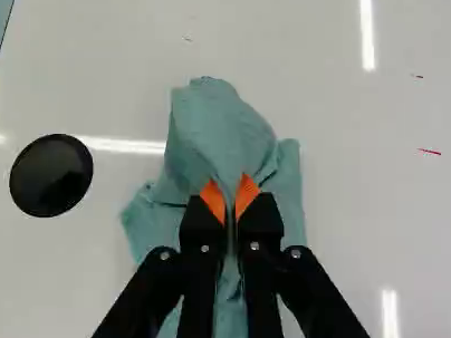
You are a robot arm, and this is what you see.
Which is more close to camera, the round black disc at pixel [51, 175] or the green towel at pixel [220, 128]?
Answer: the green towel
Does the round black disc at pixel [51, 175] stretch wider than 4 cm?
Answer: yes
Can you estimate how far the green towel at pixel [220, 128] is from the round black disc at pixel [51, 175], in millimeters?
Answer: approx. 206 mm
